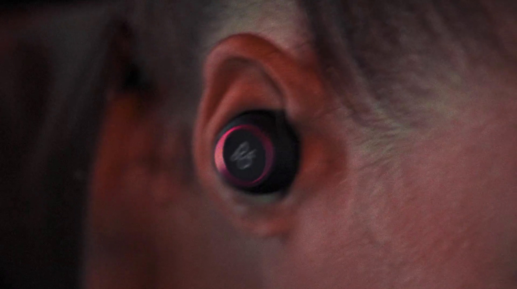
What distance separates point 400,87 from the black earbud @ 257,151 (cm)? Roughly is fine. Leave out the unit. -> 5
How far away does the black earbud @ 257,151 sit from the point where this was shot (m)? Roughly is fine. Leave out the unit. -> 0.23
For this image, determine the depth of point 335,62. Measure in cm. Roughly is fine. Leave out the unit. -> 23
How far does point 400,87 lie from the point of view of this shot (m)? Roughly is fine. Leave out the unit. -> 0.22
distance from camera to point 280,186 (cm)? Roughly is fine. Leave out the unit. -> 23
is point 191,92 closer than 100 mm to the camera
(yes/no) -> no
